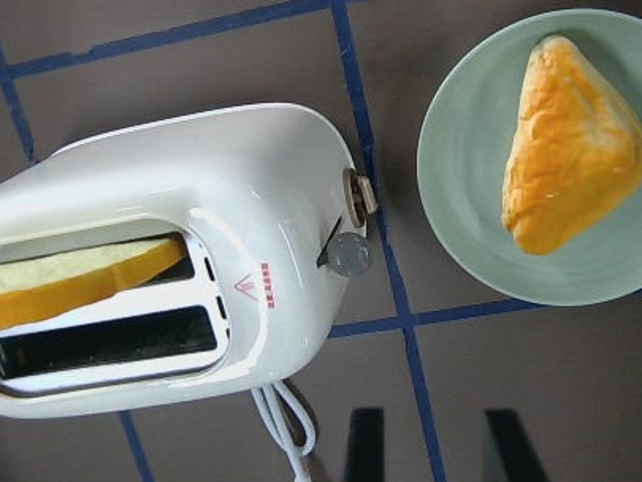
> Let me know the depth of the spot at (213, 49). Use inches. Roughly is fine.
Around 20 inches.
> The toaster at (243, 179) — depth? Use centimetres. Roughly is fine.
I'd say 37 centimetres.
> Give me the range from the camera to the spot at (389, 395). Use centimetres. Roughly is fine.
It's about 58 centimetres away.
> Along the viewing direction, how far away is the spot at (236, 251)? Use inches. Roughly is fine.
It's roughly 15 inches from the lens.
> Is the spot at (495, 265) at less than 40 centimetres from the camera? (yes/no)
No.
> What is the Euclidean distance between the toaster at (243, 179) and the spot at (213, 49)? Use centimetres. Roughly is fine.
roughly 17 centimetres
